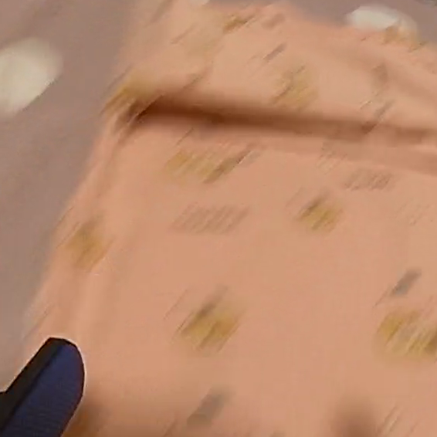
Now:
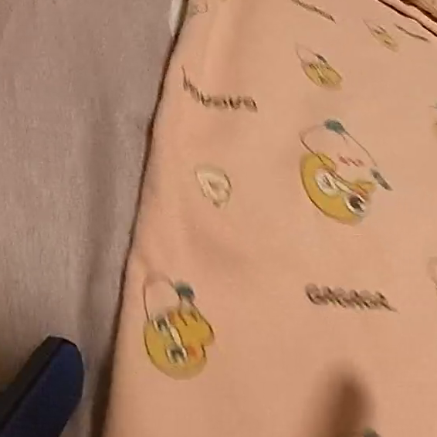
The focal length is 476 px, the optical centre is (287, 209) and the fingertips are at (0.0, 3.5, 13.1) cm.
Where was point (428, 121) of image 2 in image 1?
[375, 323]
